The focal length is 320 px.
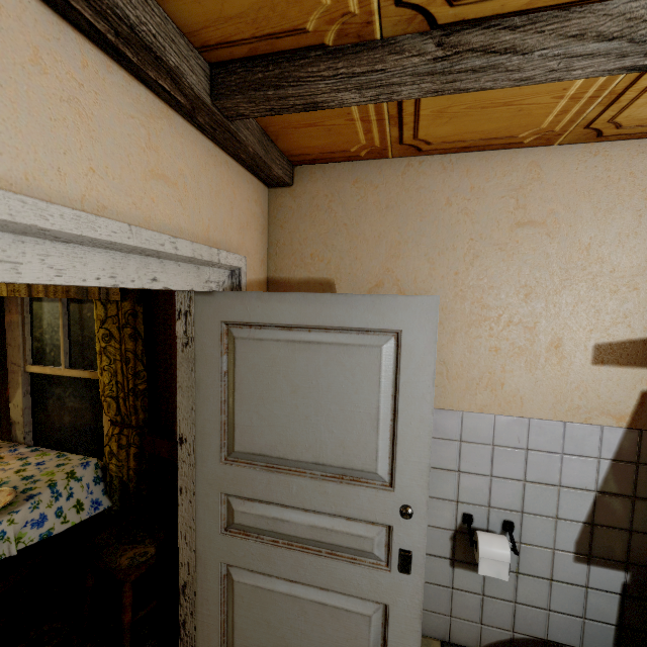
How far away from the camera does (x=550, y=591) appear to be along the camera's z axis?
1.84 metres

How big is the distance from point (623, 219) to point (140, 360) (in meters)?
2.96

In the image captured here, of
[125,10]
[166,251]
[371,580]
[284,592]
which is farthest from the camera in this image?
[284,592]

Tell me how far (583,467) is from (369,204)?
1.89 meters

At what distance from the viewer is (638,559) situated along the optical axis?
1.73 meters

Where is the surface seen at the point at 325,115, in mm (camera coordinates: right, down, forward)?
(7, -941, 1465)

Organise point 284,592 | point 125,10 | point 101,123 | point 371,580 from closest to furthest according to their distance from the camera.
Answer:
point 125,10, point 101,123, point 371,580, point 284,592

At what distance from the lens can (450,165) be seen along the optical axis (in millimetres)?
1815

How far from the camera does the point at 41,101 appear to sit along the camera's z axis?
2.62 ft

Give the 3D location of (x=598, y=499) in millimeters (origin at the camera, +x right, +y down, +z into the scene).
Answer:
(1491, 955, 1751)

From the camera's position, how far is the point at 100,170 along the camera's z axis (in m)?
0.96

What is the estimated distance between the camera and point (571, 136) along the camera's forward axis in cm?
159

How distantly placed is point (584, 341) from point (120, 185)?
2208 mm

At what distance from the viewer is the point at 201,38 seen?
1043mm

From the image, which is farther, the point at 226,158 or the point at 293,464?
the point at 226,158

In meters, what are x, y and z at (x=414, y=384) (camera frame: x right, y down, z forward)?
(0.38, 0.25, 1.33)

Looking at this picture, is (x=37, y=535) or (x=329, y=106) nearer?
(x=329, y=106)

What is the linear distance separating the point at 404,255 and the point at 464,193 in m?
0.46

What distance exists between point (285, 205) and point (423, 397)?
4.74 ft

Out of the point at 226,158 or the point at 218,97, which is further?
the point at 226,158

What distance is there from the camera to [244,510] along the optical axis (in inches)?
61.8

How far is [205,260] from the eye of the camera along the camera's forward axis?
1385 millimetres

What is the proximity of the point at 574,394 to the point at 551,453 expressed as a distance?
0.35 meters
